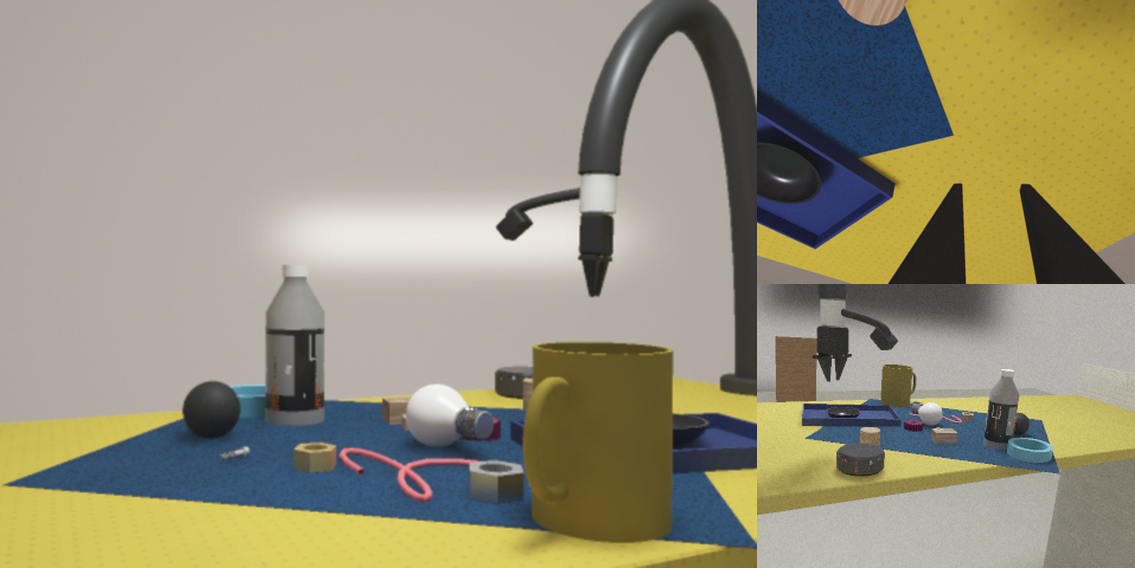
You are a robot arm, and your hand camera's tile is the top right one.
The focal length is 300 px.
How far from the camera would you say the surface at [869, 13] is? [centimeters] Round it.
18 centimeters
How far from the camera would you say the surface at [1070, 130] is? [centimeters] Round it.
27 centimeters
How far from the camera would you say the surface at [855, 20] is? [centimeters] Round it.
21 centimeters
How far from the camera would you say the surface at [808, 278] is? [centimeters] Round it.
230 centimeters
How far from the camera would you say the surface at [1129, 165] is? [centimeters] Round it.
30 centimeters
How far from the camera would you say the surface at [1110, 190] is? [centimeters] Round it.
33 centimeters
